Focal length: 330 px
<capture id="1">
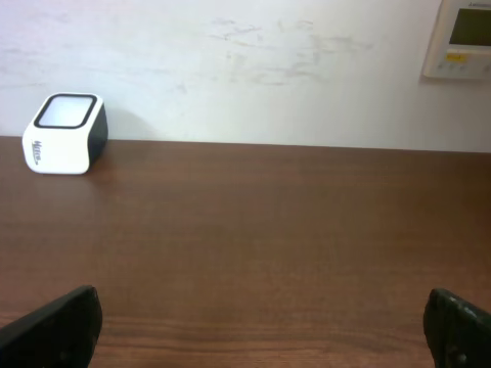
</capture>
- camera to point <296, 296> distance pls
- 31.3 centimetres
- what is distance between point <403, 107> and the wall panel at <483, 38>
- 16.5 centimetres
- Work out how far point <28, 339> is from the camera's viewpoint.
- 6.9 centimetres
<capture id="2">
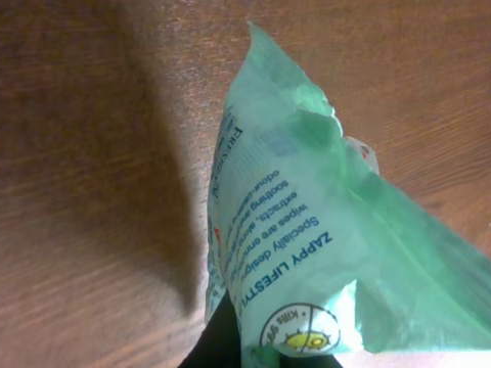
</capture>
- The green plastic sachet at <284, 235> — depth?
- 6.8 centimetres
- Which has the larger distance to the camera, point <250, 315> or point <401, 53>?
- point <401, 53>
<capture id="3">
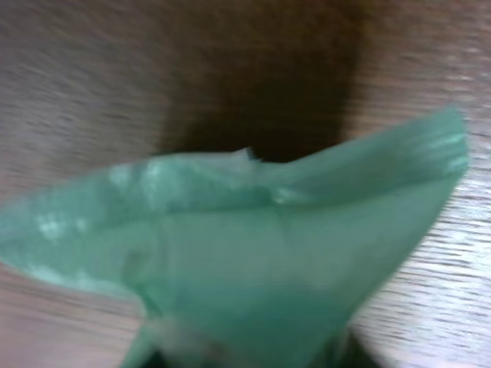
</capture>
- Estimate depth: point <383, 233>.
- 7.8 centimetres
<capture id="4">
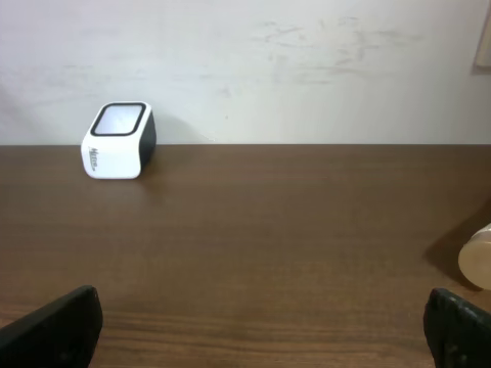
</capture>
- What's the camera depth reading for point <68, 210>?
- 45.6 centimetres
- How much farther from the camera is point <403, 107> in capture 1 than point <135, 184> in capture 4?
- 9.2 centimetres
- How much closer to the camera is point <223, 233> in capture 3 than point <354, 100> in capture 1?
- 50.9 centimetres
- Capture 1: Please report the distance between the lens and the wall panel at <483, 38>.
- 54.1 centimetres
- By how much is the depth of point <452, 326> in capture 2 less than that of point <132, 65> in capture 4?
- 51.7 centimetres
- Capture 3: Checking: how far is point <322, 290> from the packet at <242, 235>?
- 2.5 centimetres
